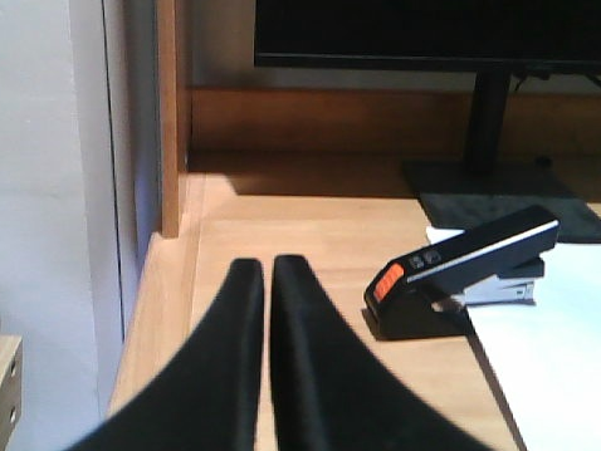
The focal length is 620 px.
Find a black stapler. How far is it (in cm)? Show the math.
Pixel: (420, 295)
Opposite edges: (373, 317), (549, 249)
Apparent size = √((549 − 373)² + (317 − 249)²) = 189 px
Real size ≈ 13.8 cm
Distance from the camera = focal length × real size ÷ apparent size = 620 × 13.8 ÷ 189 = 45.3 cm
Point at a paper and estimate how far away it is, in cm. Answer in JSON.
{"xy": [587, 362], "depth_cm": 42.7}
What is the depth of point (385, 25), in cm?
56.5
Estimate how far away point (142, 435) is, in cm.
6.4
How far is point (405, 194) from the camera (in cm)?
68.5
